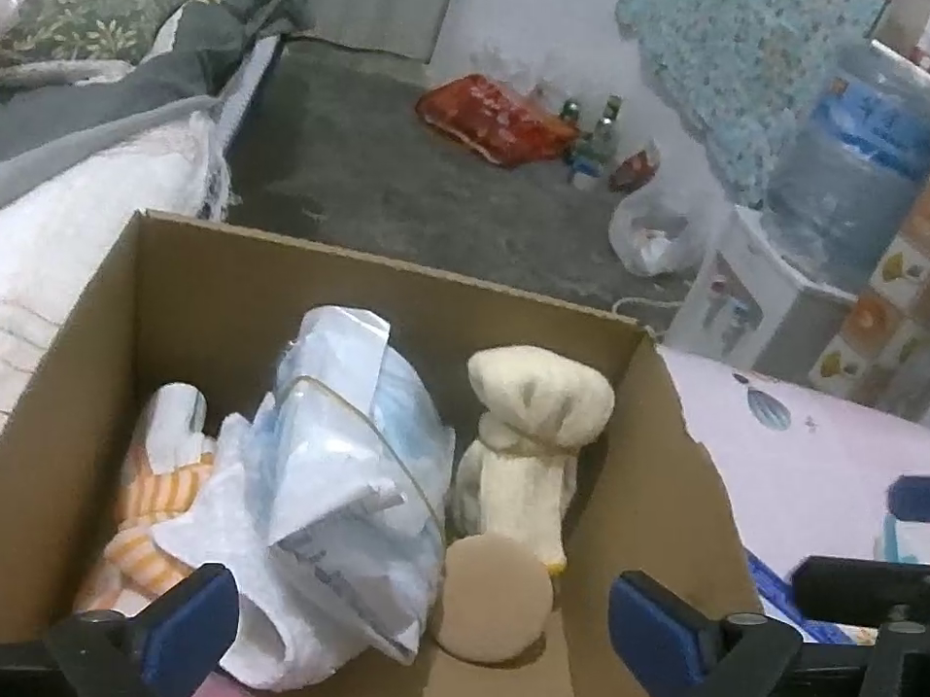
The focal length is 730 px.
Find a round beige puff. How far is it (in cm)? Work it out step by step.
Location: (498, 596)
Opposite edges: (482, 665), (508, 538)
Size in pixels = sqrt((508 - 482)^2 + (665 - 538)^2) = 130 px
Real size: about 5.2 cm
Distance from the camera = focal length * real size / size in pixels = 730 * 5.2 / 130 = 29.2 cm
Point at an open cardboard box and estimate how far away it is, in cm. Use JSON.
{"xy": [673, 449], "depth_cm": 26.0}
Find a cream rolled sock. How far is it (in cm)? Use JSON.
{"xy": [529, 431], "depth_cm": 28.0}
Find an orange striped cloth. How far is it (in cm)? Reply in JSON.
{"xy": [151, 517], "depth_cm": 23.8}
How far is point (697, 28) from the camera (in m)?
1.750
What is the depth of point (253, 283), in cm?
27.4
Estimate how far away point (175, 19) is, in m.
0.576
